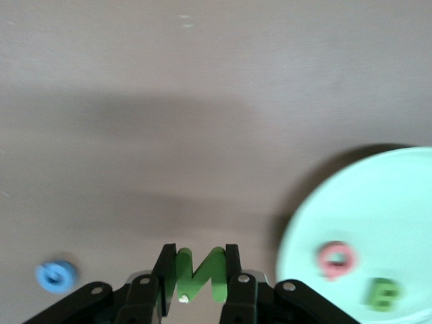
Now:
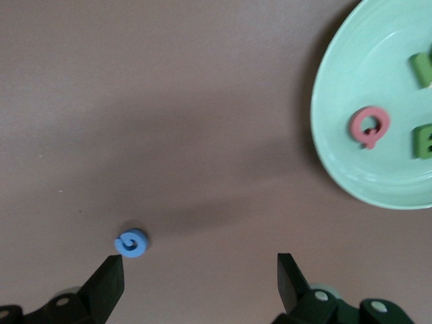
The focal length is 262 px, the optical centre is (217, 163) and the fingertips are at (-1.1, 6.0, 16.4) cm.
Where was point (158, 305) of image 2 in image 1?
out of view
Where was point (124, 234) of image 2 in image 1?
[52, 264]
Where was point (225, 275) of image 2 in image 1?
out of view
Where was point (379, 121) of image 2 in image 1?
[348, 260]
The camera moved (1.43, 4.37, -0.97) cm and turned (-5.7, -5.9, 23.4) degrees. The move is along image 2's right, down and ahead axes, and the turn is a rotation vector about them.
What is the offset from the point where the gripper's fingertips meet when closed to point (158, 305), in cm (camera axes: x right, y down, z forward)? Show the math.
Same point in image 1: out of view, so can't triangulate
Estimated depth ≈ 31.4 cm
Right of the camera ≈ -7.2 cm
Down from the camera ≈ 17.2 cm
Offset = (right, down, depth) - fingertips = (-7.2, 17.2, 31.4) - (-1.1, 6.0, 16.4) = (-6.1, 11.2, 15.0) cm
Would closing now pinch that exact spot? no
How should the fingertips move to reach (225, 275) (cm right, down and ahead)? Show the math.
Same point in image 1: out of view, so can't triangulate
Estimated depth ≈ 29.8 cm
Right of the camera ≈ 1.0 cm
Down from the camera ≈ 12.9 cm
Offset = (right, down, depth) - fingertips = (1.0, 12.9, 29.8) - (-1.1, 6.0, 16.4) = (2.1, 6.9, 13.4) cm
Would closing now pinch that exact spot? no
